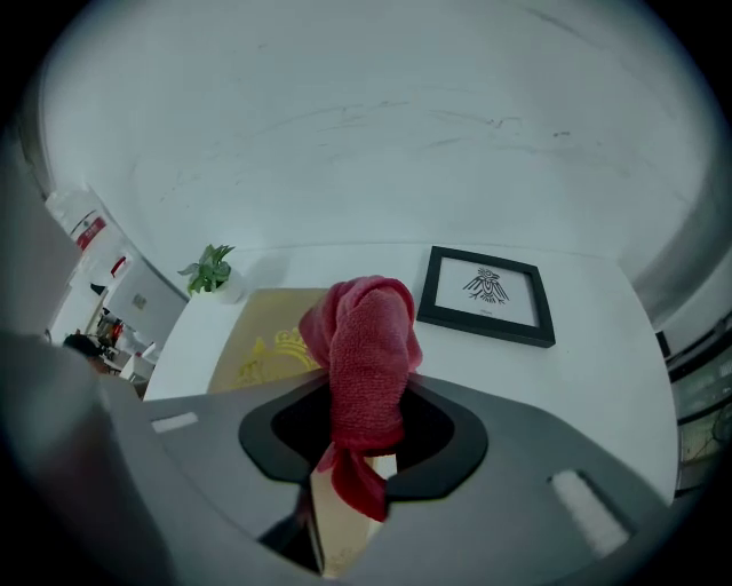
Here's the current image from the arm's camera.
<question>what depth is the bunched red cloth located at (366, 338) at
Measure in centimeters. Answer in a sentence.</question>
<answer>The distance between the lens and the bunched red cloth located at (366, 338) is 8.2 centimeters.</answer>
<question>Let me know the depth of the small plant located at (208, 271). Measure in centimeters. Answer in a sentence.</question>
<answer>The small plant located at (208, 271) sits 17.9 centimeters from the camera.</answer>
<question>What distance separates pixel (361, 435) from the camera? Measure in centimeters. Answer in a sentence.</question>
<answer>In this image, the depth of pixel (361, 435) is roughly 6.5 centimeters.</answer>
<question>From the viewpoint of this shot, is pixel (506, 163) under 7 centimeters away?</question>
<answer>no</answer>
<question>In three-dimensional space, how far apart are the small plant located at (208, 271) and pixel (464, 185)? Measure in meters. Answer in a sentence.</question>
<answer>The segment joining the small plant located at (208, 271) and pixel (464, 185) has a length of 0.341 meters.</answer>
